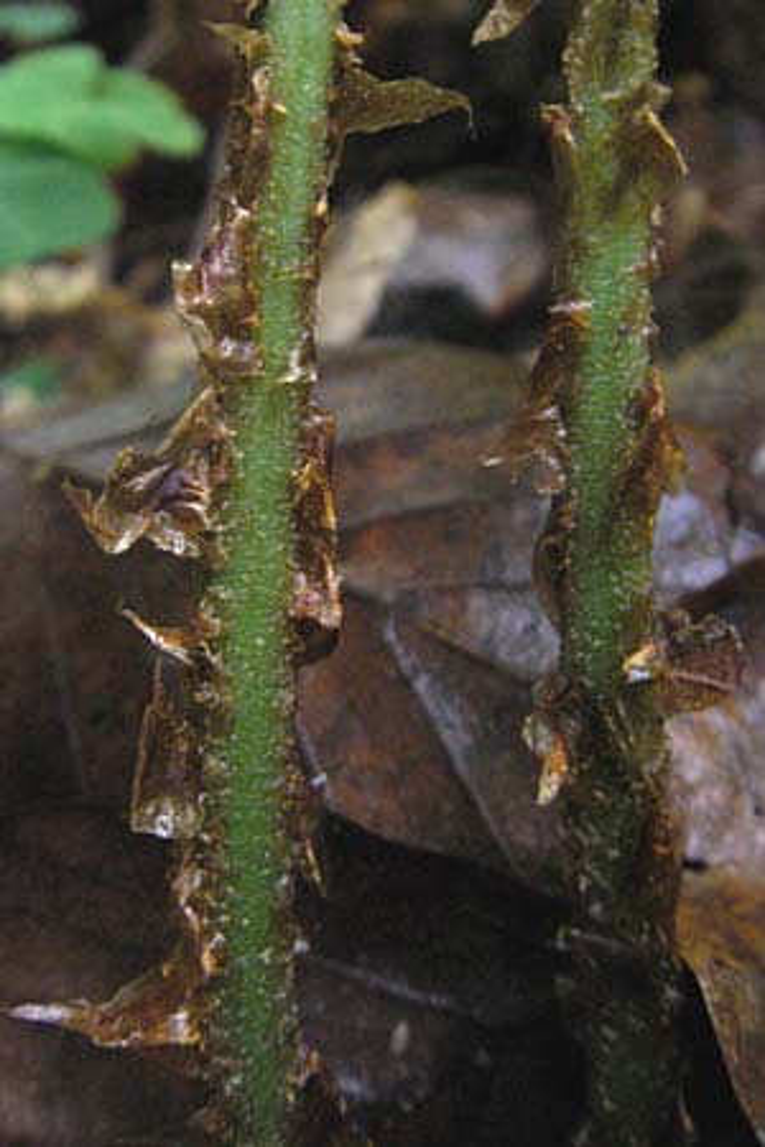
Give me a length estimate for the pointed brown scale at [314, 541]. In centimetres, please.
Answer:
1.5
